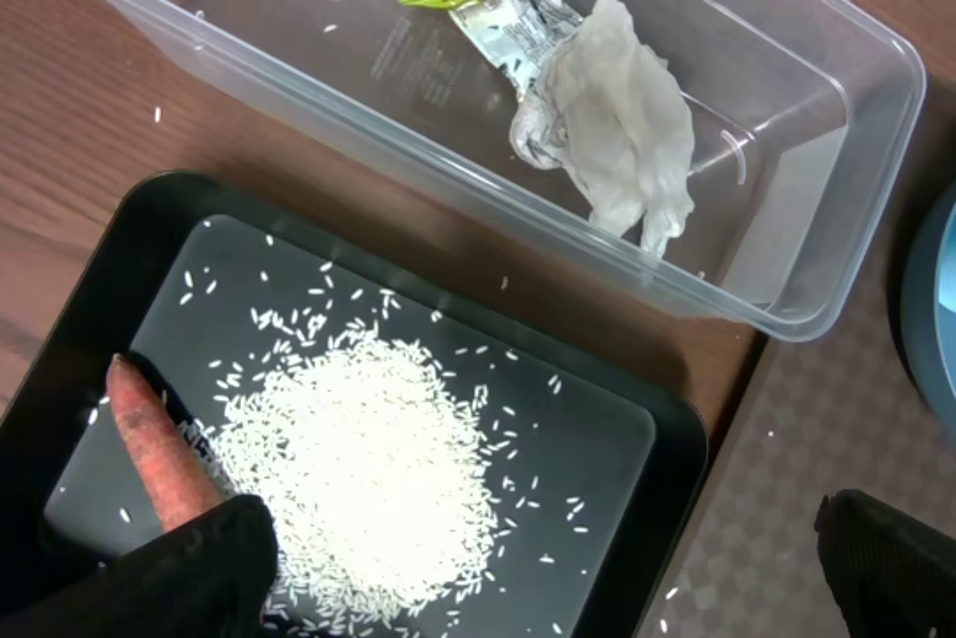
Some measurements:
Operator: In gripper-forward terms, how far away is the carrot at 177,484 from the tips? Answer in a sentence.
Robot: The carrot at 177,484 lies ahead of the gripper tips, along the gripper axis, by 115 millimeters.
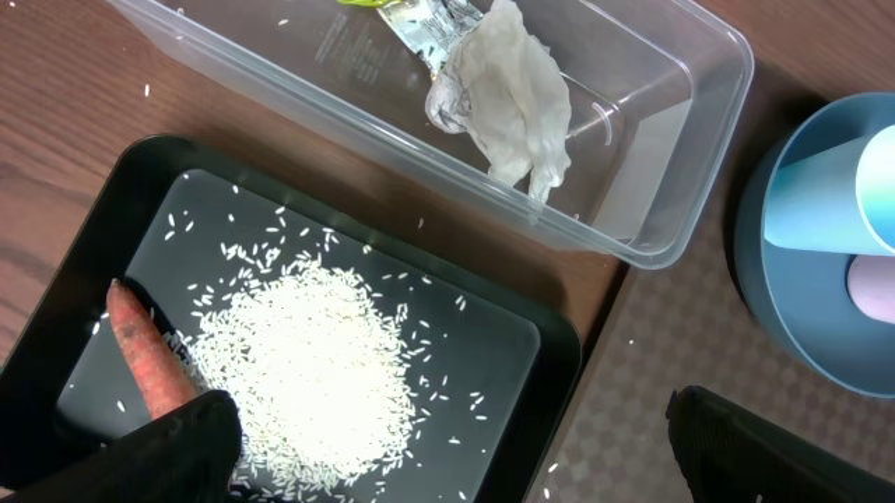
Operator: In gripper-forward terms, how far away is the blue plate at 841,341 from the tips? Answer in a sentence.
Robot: The blue plate at 841,341 lies ahead of the gripper tips, along the gripper axis, by 201 millimeters.
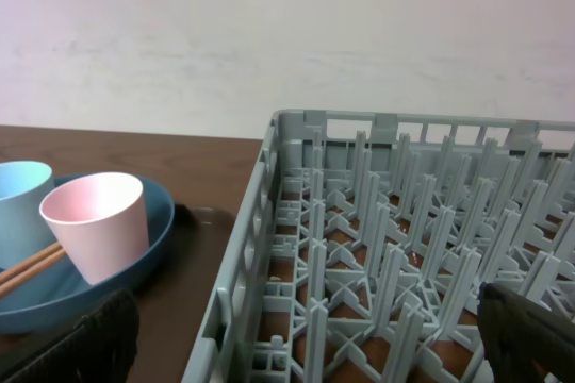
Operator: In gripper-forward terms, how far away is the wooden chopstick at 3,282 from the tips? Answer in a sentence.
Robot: The wooden chopstick at 3,282 lies ahead of the gripper tips, along the gripper axis, by 128 millimeters.
